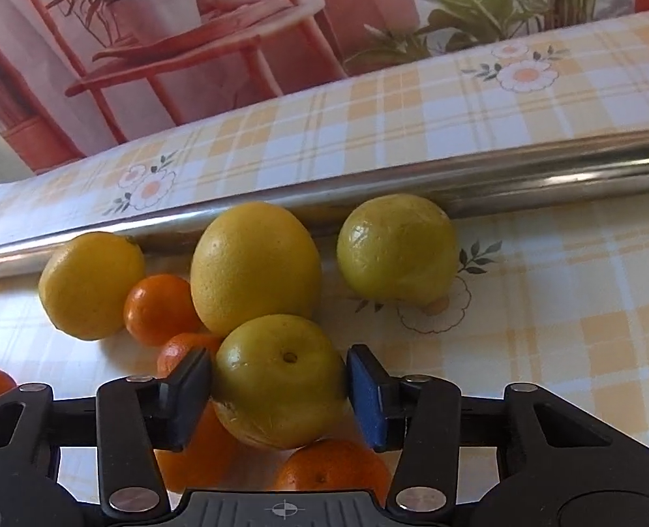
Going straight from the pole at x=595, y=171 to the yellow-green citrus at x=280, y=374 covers 15.2 centimeters.
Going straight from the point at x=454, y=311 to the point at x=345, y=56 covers 51.3 centimeters.
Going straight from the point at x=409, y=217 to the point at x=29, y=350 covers 25.8 centimeters.
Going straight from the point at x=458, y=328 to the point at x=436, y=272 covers 2.8 centimeters.
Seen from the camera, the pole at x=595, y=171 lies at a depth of 17.9 centimeters.
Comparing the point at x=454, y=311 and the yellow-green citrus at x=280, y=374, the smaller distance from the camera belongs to the yellow-green citrus at x=280, y=374.
